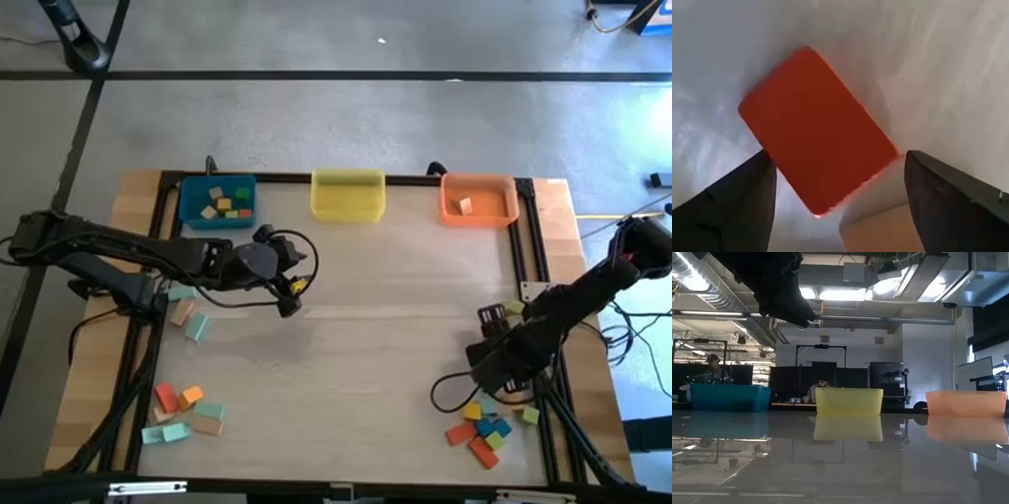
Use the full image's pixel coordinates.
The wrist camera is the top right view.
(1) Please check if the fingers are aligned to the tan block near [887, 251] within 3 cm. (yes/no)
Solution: No
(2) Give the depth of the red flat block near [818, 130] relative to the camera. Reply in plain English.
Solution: Measured from the camera, the red flat block near [818, 130] is 9 cm away.
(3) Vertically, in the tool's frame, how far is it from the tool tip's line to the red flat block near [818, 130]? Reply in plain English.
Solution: In the eye-in-hand camera, the up/down gap between the gripper's aim and the red flat block near [818, 130] is 2 cm up.
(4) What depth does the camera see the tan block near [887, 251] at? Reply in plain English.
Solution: The depth of the tan block near [887, 251] is 12 cm.
